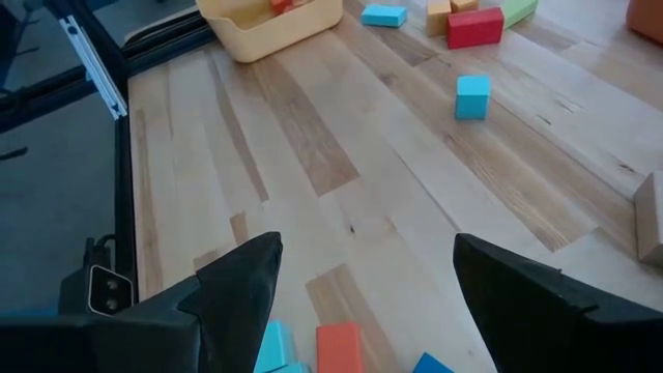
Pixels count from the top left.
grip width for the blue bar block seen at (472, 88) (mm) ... 30
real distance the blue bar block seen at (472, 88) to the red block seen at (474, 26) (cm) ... 12
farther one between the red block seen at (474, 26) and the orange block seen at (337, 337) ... red block
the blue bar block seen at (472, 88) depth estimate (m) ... 0.33
